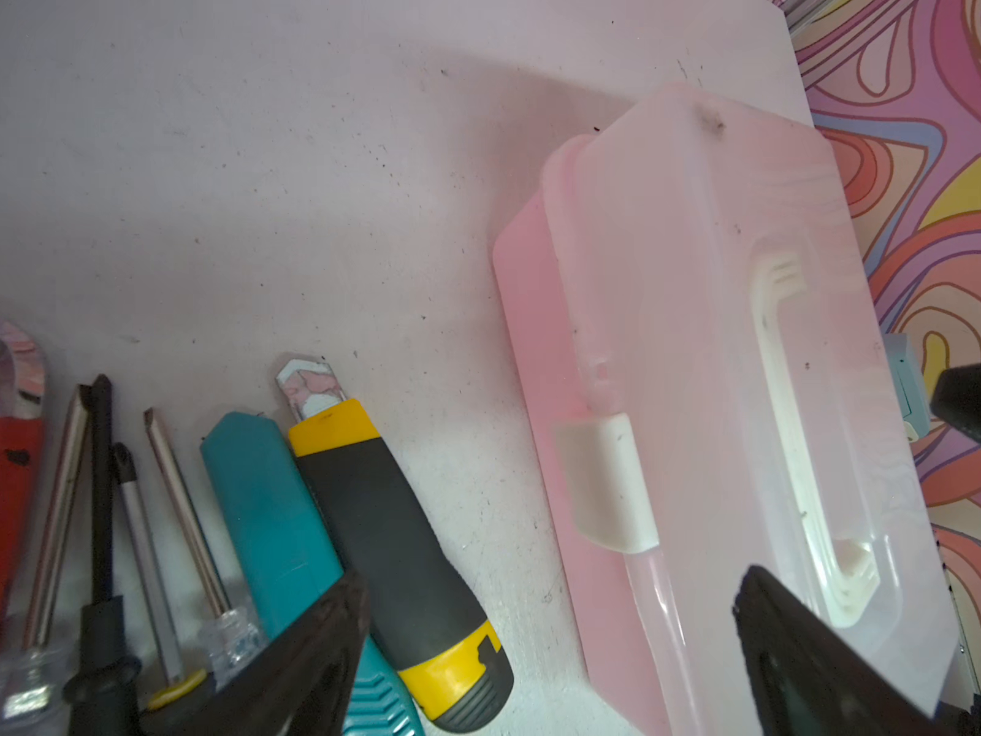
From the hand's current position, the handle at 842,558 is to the right.
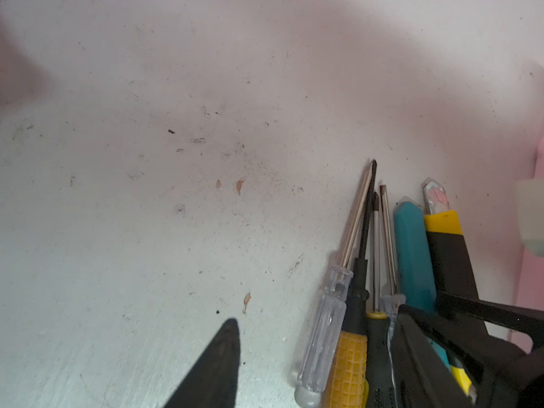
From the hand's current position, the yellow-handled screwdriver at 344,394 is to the right.
